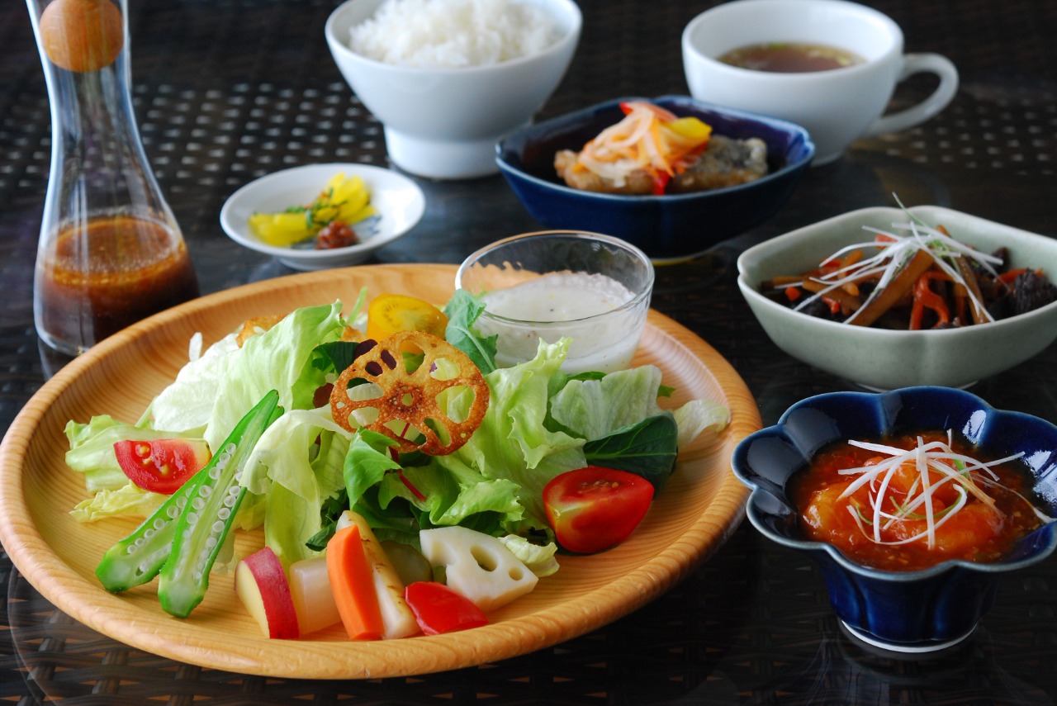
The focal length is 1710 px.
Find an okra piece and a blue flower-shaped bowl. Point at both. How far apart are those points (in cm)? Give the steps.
Okra piece: at (210, 513), depth ≈ 56.8 cm
Blue flower-shaped bowl: at (664, 210), depth ≈ 72.7 cm
Offset across the image ≈ 19.9 cm
Depth offset = 72.7 - 56.8 = 15.9 cm
Straight-line distance = √(offset across the image² + depth offset²) = √(19.9² + 15.9²) = 25.5 cm
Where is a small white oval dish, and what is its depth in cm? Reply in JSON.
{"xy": [302, 191], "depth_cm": 81.0}
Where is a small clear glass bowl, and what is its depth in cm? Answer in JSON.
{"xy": [561, 296], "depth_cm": 67.1}
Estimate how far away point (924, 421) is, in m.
0.571
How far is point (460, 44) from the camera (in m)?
0.820
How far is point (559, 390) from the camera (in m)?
0.610
